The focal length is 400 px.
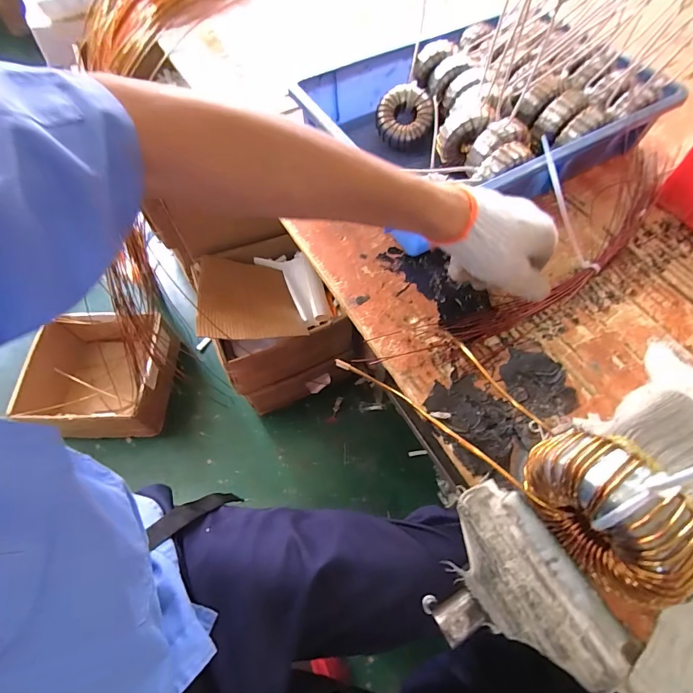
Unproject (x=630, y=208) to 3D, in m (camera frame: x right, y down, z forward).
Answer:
(0.361, -0.175, 0.494)

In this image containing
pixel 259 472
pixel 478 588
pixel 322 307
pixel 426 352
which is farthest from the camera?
pixel 259 472

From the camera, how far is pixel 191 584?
425 mm

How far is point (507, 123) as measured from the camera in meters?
0.44

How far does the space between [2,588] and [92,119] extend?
0.26m

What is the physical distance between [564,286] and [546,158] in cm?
14.0

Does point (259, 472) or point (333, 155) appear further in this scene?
point (259, 472)

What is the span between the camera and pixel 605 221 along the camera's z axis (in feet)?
1.60

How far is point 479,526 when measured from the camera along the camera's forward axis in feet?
0.76

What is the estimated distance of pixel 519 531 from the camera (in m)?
0.22

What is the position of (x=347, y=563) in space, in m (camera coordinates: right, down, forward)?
(0.002, 0.223, 0.418)

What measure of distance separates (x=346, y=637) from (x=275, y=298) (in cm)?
75.7

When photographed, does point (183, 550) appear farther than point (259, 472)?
No

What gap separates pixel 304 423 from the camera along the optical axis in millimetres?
1159

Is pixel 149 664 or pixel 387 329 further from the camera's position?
pixel 387 329

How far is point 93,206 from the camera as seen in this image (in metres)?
0.22

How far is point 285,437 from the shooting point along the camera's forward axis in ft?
3.75

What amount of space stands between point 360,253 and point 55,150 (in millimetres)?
320

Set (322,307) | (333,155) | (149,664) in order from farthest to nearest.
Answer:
(322,307) → (149,664) → (333,155)

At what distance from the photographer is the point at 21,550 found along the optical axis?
227 mm

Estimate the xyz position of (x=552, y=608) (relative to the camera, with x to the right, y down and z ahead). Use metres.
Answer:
(0.108, 0.137, 0.210)

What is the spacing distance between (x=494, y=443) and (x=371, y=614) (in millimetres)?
220

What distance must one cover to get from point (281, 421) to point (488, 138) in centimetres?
91.1
